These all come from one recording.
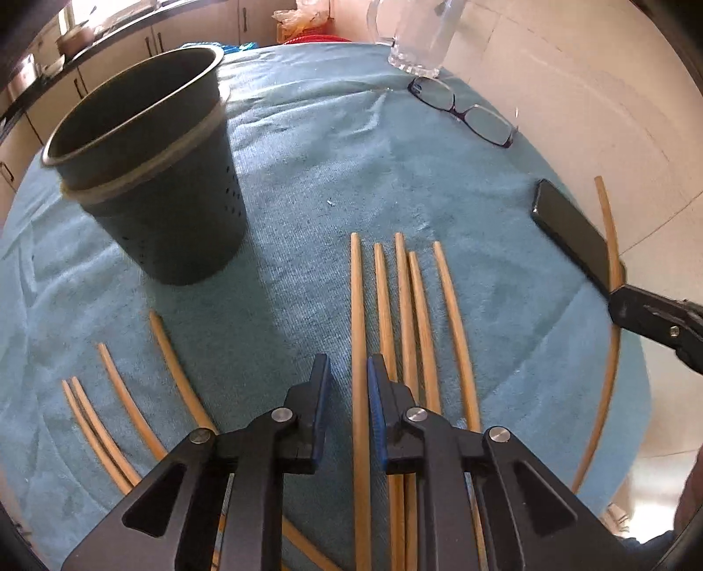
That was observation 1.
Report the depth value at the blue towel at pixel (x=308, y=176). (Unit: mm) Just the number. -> 172
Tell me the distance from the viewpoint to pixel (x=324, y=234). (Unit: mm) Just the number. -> 156
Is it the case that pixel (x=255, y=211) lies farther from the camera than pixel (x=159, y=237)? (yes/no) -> Yes
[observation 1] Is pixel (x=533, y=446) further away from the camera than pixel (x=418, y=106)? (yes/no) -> No
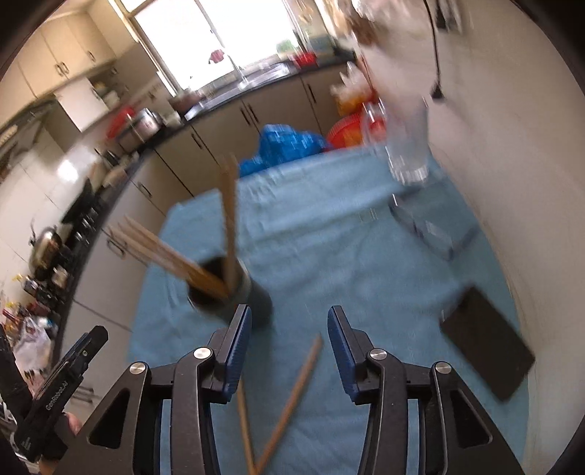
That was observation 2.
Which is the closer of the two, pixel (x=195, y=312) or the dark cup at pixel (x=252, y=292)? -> dark cup at pixel (x=252, y=292)
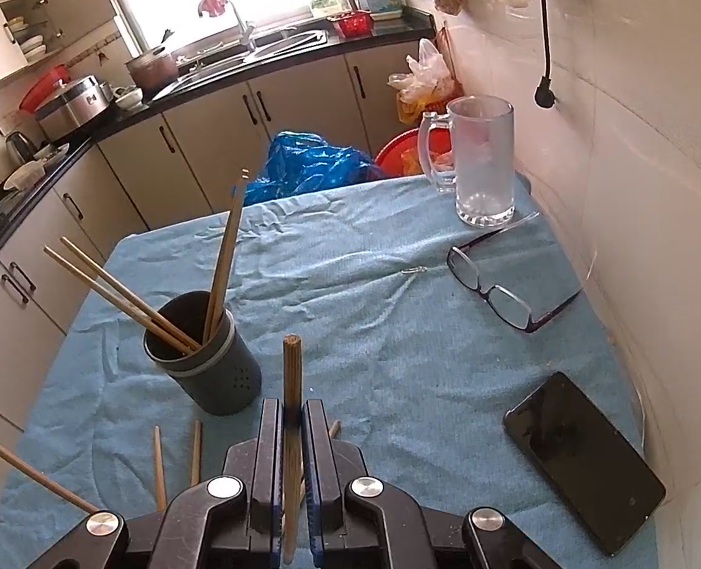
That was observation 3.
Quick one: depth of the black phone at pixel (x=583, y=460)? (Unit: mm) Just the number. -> 253
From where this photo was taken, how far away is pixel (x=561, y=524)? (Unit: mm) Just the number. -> 227
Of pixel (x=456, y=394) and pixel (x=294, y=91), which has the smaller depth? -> pixel (x=456, y=394)
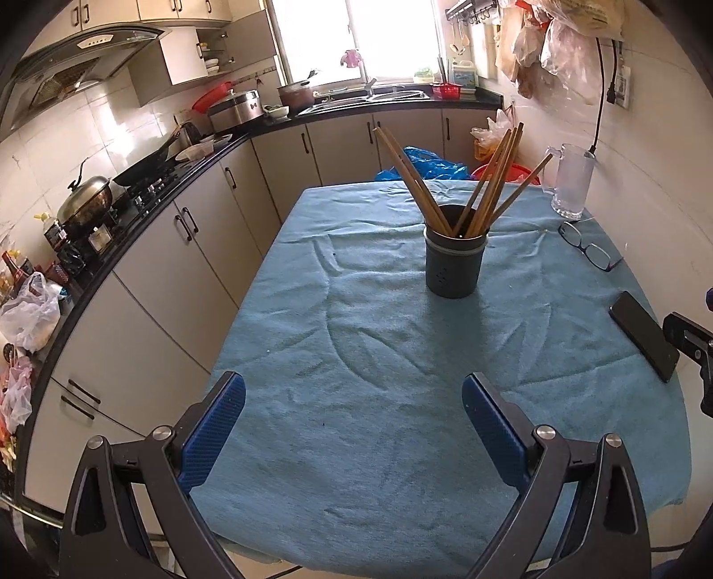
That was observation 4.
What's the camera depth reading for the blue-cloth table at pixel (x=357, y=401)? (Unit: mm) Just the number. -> 280
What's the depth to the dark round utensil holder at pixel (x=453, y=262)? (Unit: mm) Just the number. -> 306
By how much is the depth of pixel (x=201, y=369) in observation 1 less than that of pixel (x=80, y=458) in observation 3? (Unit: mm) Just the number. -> 211
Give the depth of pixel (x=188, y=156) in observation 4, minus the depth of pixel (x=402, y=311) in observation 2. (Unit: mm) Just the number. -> 876
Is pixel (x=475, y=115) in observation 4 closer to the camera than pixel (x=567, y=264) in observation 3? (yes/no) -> No
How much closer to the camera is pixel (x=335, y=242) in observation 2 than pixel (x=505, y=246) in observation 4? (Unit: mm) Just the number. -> 56
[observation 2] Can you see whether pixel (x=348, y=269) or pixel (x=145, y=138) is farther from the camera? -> pixel (x=145, y=138)
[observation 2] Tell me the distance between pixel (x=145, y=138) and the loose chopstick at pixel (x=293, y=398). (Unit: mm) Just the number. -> 1664
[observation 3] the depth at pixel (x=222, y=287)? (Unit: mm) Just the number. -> 292
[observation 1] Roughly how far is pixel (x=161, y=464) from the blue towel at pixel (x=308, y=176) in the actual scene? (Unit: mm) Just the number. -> 178
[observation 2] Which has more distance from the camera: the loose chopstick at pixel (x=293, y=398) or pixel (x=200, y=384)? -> loose chopstick at pixel (x=293, y=398)
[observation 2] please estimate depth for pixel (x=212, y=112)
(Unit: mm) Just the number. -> 1121
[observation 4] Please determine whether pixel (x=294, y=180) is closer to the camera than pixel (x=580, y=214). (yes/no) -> No
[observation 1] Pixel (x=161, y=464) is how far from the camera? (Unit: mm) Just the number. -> 49
